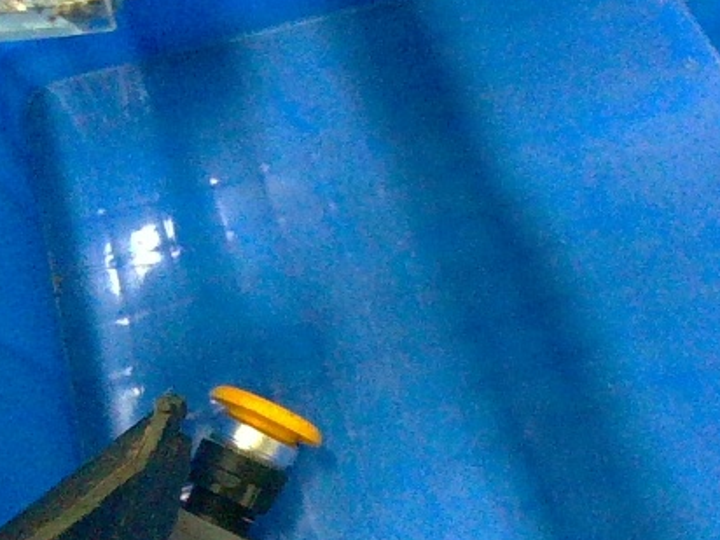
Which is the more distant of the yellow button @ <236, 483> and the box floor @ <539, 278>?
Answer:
the box floor
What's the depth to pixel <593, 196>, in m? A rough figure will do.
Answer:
~0.29 m
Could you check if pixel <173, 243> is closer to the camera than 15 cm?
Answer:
no
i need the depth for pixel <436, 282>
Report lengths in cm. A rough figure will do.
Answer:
~28 cm
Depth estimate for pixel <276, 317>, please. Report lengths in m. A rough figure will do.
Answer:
~0.27 m
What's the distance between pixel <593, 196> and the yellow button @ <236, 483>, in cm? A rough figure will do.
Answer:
~18 cm
